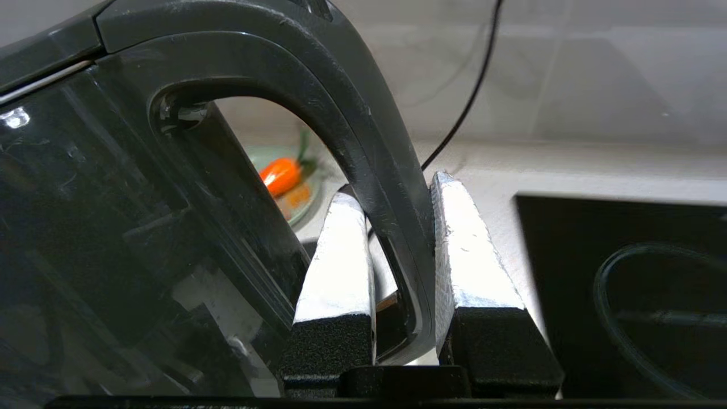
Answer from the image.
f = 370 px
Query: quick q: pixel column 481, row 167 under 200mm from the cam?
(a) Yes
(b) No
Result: b
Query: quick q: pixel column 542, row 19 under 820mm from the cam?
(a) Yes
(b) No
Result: a
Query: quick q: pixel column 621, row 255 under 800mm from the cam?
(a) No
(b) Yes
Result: b
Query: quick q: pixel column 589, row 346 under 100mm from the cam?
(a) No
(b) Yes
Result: a
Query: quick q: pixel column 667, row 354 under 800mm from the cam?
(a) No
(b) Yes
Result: b
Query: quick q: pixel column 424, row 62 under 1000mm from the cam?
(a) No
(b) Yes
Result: b
